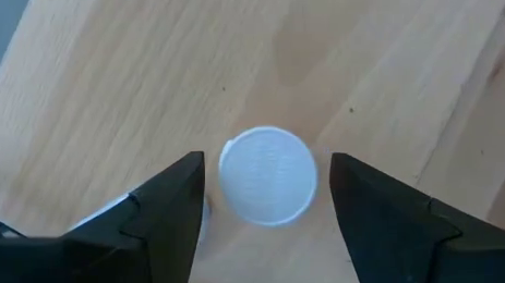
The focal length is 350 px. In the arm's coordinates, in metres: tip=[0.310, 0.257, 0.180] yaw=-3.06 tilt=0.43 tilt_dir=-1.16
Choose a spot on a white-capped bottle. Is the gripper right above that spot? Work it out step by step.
White-capped bottle: at (266, 176)
Going straight down, the gripper lands at: (275, 170)
Error right in the image ≈ -0.001 m
Error up in the image ≈ 0.001 m
Image right, in the arm's axes = (cos(yaw), sin(yaw)) = (cos(-3.06), sin(-3.06)) = (-0.997, -0.082)
Image up, in the arm's axes = (-sin(yaw), cos(yaw)) = (0.082, -0.997)
Move = error right × image right + error up × image up = -0.001 × (-0.997, -0.082) + 0.001 × (0.082, -0.997) = (0.001, -0.001) m
New position = tip + move = (0.310, 0.257) + (0.001, -0.001) = (0.311, 0.256) m
Distance to move = √(0.001² + (-0.001)²) = 0.001 m
Lined up (within 0.02 m)? 0.001 < 0.02, so yes
